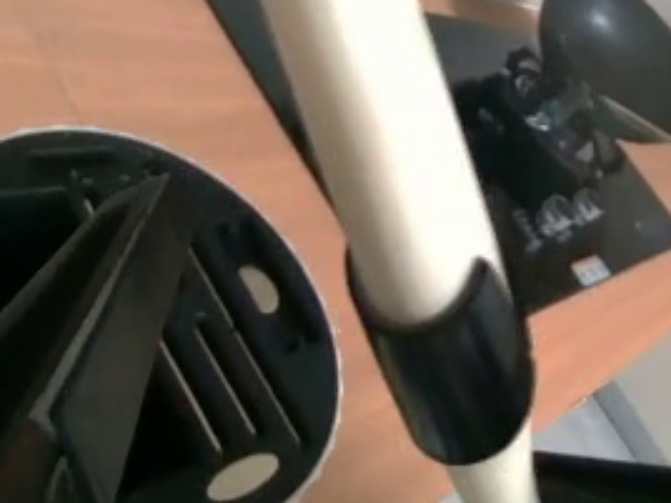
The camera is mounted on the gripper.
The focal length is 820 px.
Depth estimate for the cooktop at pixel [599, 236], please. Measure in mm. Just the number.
905
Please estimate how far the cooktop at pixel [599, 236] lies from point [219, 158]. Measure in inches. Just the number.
19.9
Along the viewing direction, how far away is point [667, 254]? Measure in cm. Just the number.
101.3
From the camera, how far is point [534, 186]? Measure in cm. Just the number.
82.5
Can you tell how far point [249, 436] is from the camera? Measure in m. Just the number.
0.219
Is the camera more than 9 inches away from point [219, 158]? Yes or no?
Yes.
